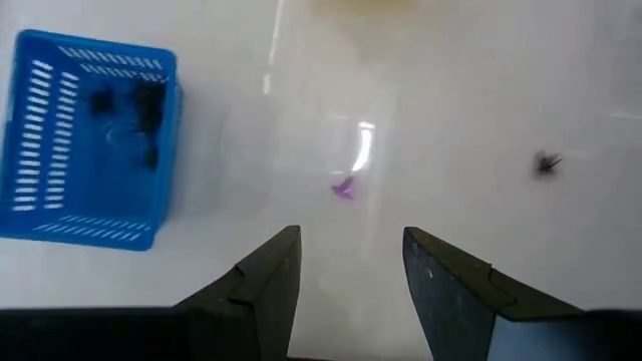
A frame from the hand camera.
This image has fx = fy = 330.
| the blue basket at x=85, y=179 offset from the fingertips along pointing direction (cm) | 17.4 |
| left or right from the fingertips to the blue basket | left |
